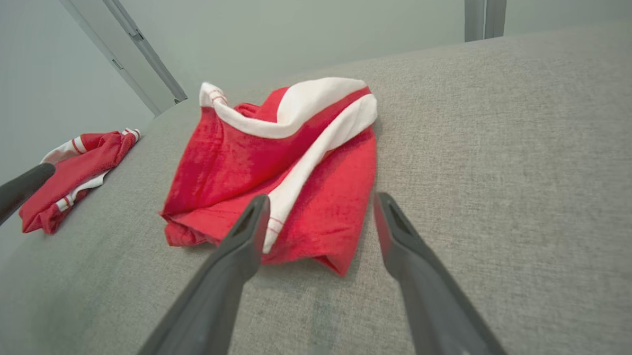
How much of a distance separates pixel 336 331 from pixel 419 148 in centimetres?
13.4

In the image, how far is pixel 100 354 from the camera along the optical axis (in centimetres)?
18.3

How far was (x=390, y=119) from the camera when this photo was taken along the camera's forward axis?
23.1cm

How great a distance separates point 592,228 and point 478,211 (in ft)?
0.160

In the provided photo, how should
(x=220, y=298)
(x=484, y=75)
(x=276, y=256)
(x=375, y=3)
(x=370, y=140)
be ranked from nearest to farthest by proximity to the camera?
(x=220, y=298)
(x=276, y=256)
(x=370, y=140)
(x=484, y=75)
(x=375, y=3)

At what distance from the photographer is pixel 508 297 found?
0.116m

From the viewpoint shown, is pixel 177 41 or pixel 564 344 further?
pixel 177 41

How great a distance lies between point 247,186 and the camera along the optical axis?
0.570 feet

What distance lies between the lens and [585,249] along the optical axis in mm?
117

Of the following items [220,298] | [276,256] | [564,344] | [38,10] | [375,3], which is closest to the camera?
[220,298]

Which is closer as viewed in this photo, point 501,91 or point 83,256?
point 501,91

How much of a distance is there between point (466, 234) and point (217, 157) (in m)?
0.154

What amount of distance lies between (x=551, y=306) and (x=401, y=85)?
0.710 feet

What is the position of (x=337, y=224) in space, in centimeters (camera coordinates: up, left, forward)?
(-2.8, -1.2, 15.4)

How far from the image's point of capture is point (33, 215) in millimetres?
321

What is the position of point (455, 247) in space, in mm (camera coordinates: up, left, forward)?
(-37, -73, 137)

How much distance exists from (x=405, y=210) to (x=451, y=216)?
2.5 cm

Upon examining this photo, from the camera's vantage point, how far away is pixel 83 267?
255 mm

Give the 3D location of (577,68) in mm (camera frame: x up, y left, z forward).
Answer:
(86, -207, 202)

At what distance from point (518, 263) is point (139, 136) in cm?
53.6

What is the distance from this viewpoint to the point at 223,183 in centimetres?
17.5

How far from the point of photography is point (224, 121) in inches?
5.84

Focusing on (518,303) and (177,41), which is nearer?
(518,303)
